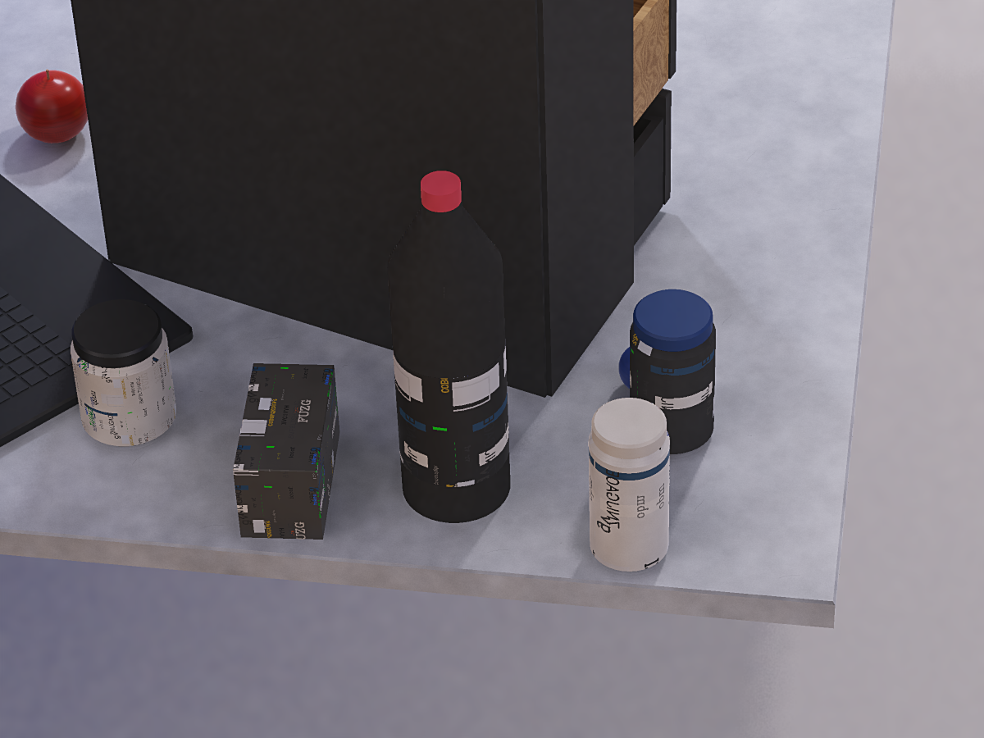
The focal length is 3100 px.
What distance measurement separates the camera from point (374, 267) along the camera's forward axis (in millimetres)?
2594

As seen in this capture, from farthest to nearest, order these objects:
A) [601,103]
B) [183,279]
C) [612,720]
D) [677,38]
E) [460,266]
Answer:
[612,720] → [677,38] → [183,279] → [601,103] → [460,266]

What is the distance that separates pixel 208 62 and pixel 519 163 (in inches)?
11.14

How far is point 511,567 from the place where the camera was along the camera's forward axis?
244.7 cm

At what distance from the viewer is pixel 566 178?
2483 millimetres

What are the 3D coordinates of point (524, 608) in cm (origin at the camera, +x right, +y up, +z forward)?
(3.8, -28.2, 366.1)

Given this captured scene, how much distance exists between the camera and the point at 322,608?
12.041 ft

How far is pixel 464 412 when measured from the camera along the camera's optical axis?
7.904ft

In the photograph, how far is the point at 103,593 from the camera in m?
3.701

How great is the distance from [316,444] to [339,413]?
0.141 m

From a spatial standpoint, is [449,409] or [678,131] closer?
[449,409]

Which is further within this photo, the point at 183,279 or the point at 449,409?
the point at 183,279

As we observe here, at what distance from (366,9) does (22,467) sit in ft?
1.581

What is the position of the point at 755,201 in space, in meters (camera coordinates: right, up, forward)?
(0.237, 0.151, 2.785)

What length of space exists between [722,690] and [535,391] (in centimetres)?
104.3

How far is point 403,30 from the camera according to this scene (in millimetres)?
2412

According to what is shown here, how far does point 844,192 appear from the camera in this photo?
2.791 m
